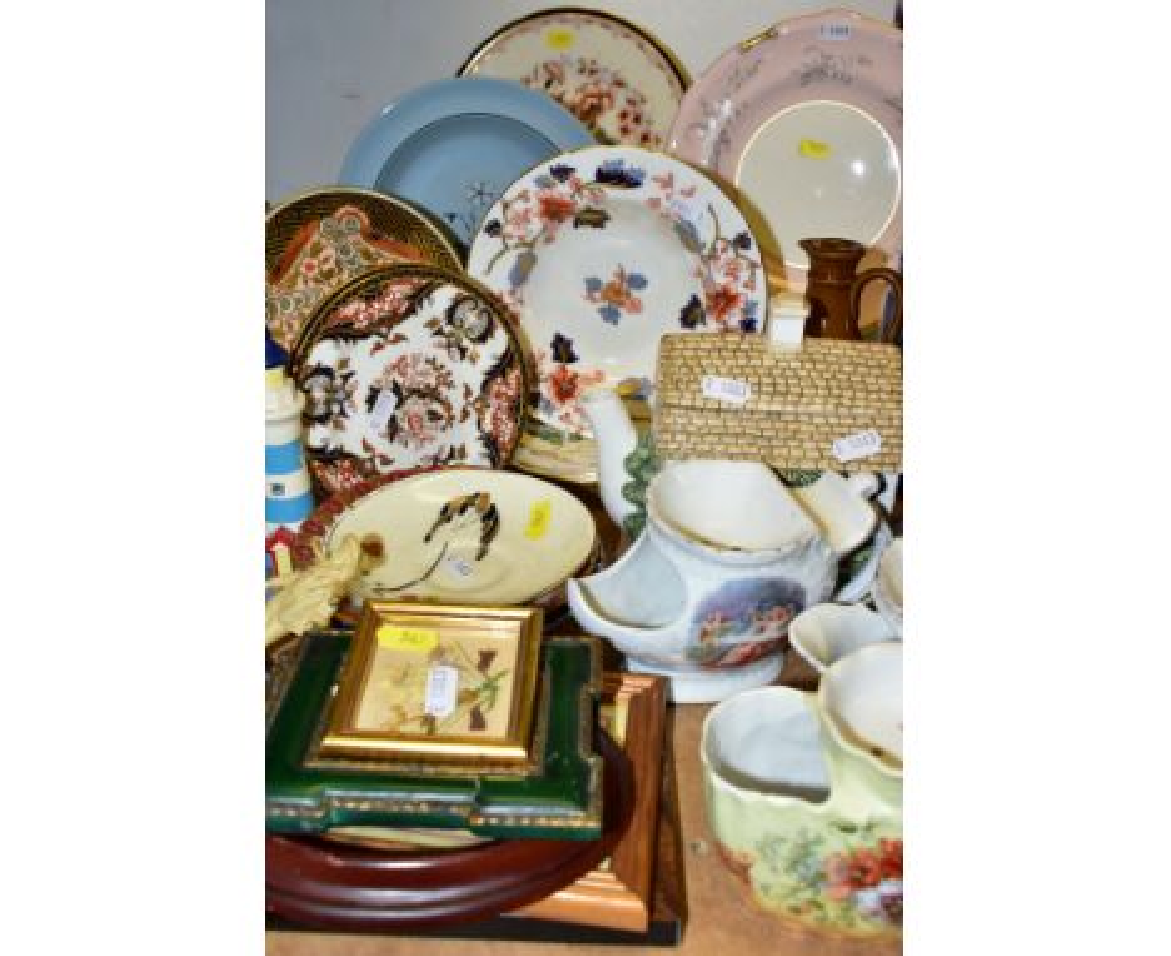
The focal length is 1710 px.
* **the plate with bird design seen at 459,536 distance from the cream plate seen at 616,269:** 0.9 ft
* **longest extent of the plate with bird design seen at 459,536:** 0.7 ft
